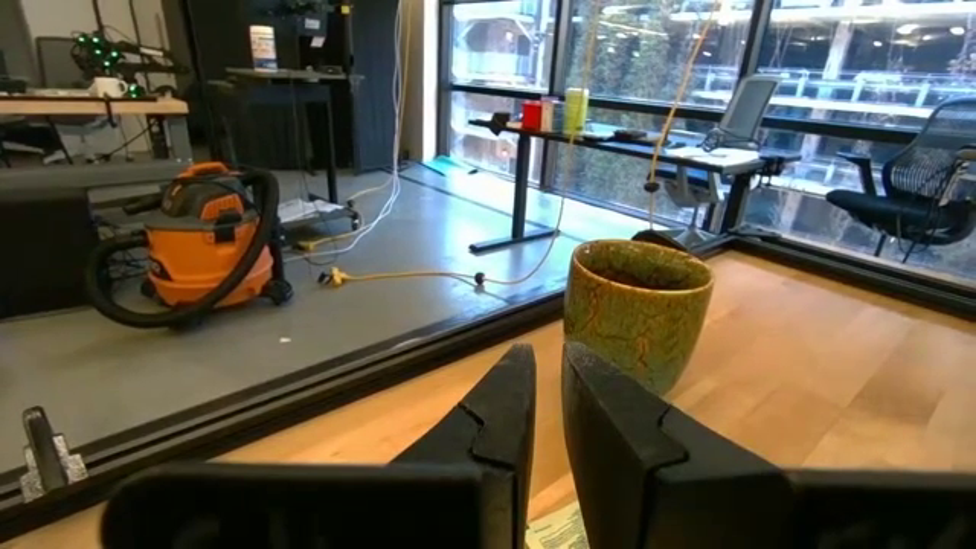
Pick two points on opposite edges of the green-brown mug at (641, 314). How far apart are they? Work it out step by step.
Real size ≈ 9.2 cm
Edges: (566, 294), (698, 330)
Size in the image = √((698 − 566)² + (330 − 294)²) = 137 px
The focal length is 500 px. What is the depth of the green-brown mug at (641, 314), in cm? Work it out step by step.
Distance = focal length × real size ÷ size in the image = 500 × 9.2 ÷ 137 = 33.6 cm
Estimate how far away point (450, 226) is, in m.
3.778
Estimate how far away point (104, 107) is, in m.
2.391
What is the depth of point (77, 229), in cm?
218.2
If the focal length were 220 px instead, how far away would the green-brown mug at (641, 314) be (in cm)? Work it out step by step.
Distance = focal length × real size ÷ size in the image = 220 × 9.2 ÷ 137 = 14.8 cm
